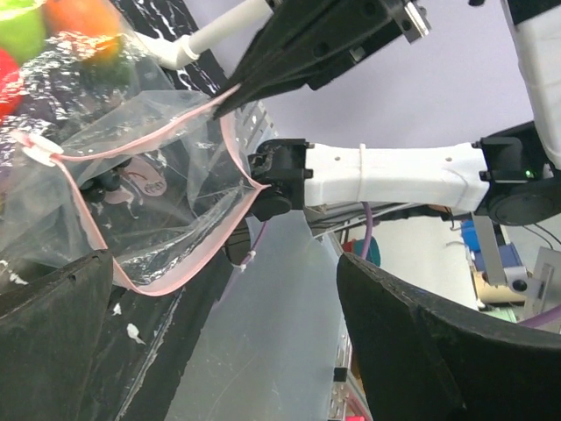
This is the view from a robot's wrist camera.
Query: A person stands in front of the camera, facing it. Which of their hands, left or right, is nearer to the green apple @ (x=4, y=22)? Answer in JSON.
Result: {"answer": "right"}
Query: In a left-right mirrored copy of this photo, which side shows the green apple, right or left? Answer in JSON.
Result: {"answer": "right"}
